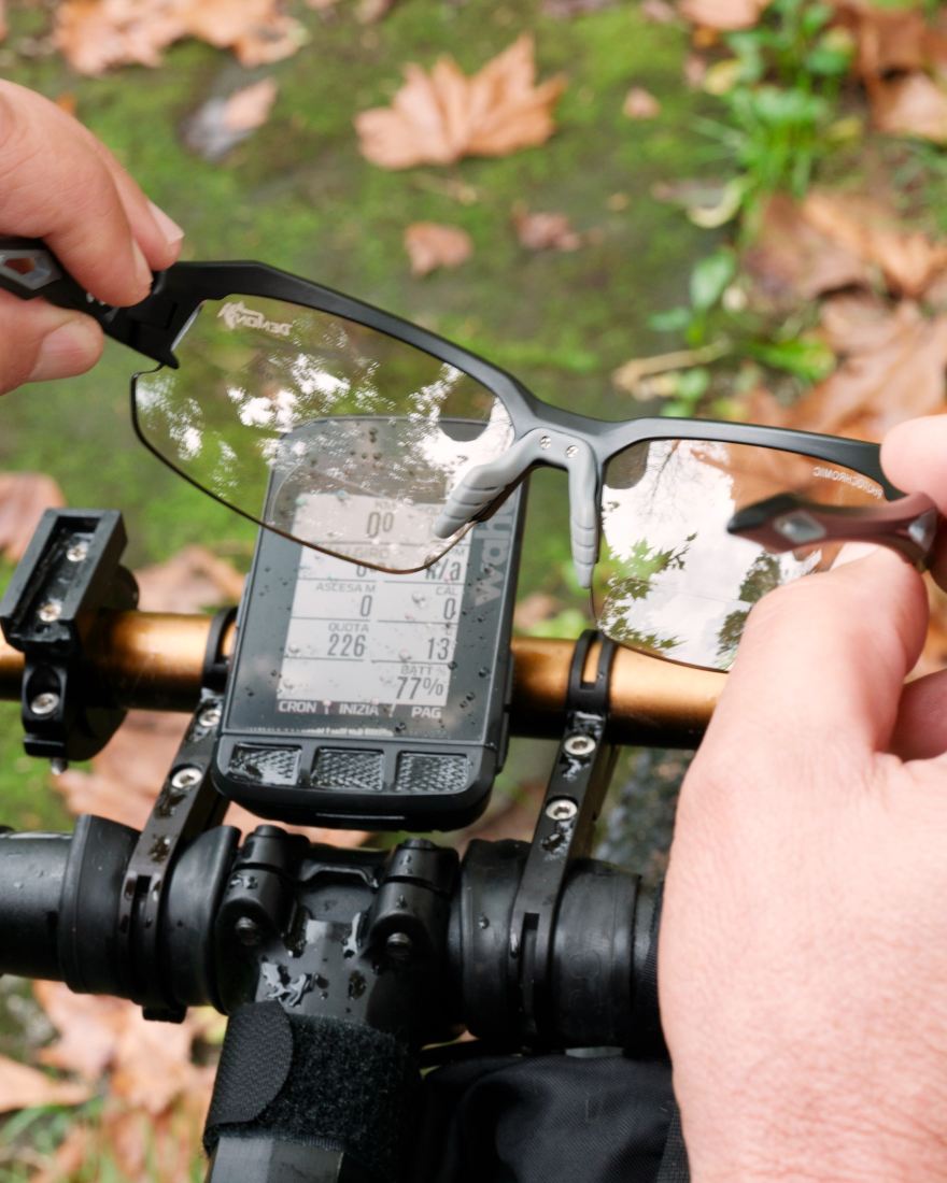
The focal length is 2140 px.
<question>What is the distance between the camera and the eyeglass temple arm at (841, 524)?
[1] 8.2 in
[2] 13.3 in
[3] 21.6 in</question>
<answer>2</answer>
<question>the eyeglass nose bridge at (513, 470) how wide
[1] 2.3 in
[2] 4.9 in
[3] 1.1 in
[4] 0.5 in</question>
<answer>3</answer>
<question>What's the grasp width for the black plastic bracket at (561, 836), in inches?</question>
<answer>0.4 in.</answer>
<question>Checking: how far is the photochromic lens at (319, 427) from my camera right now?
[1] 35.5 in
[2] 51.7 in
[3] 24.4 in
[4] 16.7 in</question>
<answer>4</answer>
